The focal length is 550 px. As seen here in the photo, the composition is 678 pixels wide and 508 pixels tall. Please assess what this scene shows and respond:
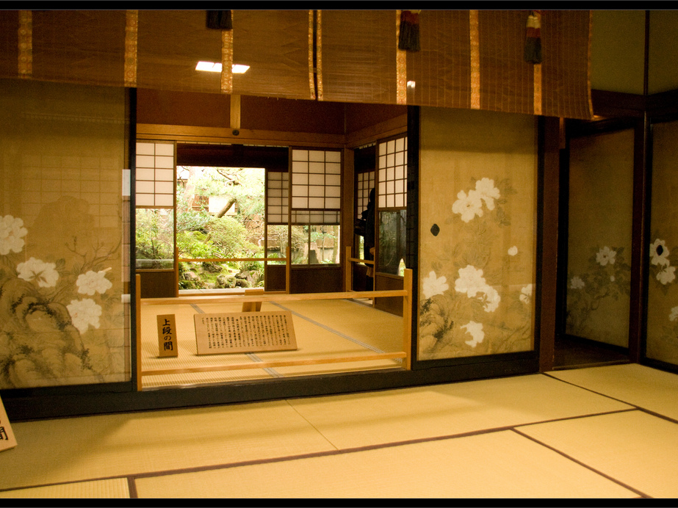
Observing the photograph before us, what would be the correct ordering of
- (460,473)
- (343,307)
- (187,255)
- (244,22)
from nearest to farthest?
1. (460,473)
2. (244,22)
3. (343,307)
4. (187,255)

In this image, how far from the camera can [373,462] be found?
2.36 meters

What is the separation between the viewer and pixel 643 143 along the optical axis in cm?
410

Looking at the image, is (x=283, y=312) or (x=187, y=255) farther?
(x=187, y=255)

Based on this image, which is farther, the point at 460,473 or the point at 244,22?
the point at 244,22

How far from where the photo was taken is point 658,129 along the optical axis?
160 inches

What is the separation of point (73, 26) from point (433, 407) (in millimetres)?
2729

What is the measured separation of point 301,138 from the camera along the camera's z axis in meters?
7.39

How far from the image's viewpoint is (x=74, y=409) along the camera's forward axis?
289cm

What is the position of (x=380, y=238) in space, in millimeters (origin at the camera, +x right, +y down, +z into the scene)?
(494, -186, 6466)

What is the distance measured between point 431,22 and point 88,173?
2132mm

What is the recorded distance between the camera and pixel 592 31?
3.82 meters

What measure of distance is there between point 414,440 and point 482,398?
85 cm

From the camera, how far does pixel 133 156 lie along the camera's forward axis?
9.72ft

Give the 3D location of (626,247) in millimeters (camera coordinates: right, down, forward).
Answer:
(2278, -49, 4317)

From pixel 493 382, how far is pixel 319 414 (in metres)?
1.32

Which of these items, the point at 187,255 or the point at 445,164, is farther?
the point at 187,255

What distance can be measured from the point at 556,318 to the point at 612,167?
1.52 metres

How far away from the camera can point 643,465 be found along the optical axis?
2.35 meters

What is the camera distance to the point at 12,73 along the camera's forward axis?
2.61 m

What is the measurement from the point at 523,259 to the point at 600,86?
4.52 feet

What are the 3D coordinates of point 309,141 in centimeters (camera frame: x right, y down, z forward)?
(-39, -152, 743)

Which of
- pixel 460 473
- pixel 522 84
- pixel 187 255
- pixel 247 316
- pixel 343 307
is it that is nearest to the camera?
pixel 460 473
